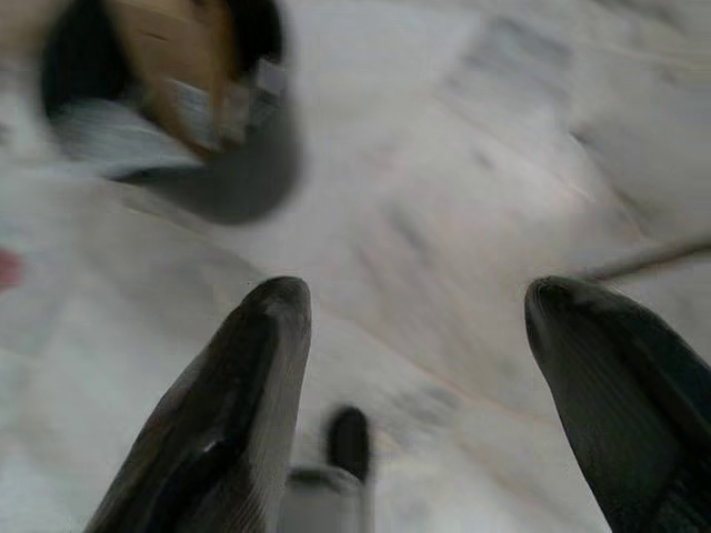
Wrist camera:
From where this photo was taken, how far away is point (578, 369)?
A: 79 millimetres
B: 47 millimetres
A
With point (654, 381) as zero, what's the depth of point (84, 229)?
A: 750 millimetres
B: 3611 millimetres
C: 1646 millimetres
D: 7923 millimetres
A
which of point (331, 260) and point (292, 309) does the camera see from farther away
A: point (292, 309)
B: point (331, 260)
B
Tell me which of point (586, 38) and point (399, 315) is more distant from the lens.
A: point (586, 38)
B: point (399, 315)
A
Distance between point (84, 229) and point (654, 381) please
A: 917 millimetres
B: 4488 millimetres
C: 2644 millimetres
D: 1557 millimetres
A
